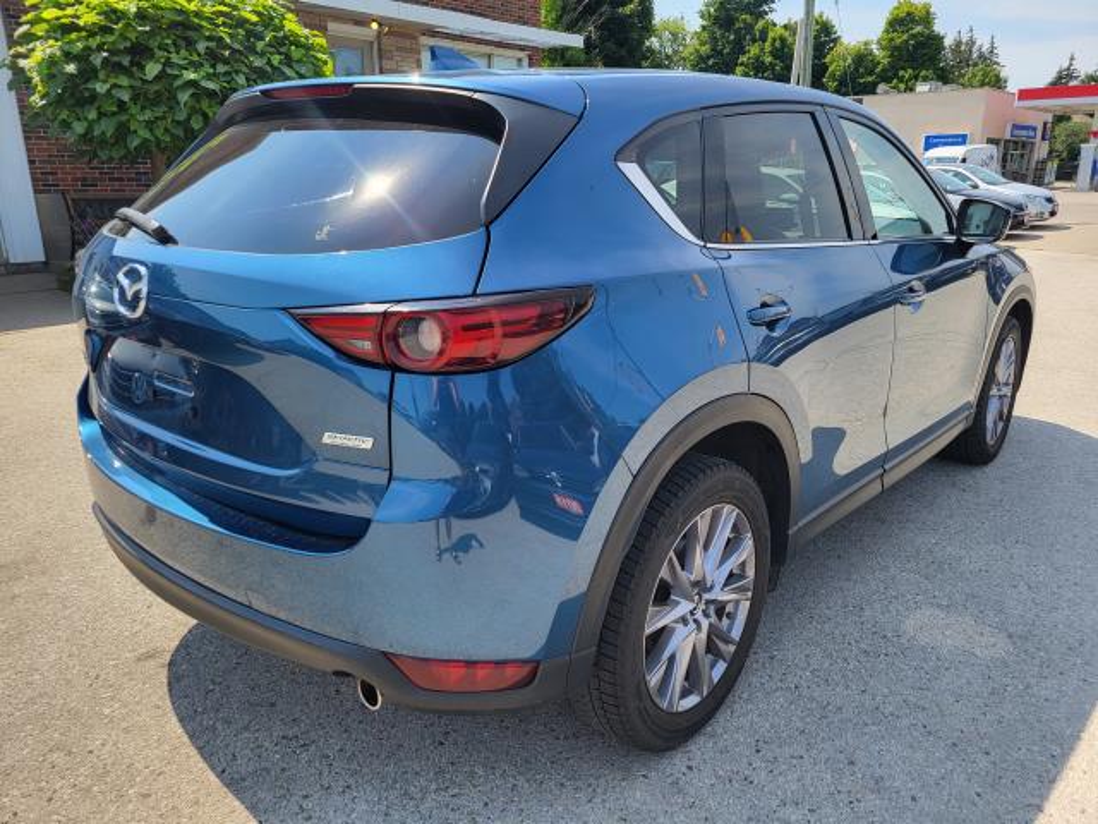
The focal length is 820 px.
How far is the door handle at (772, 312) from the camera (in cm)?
195.3
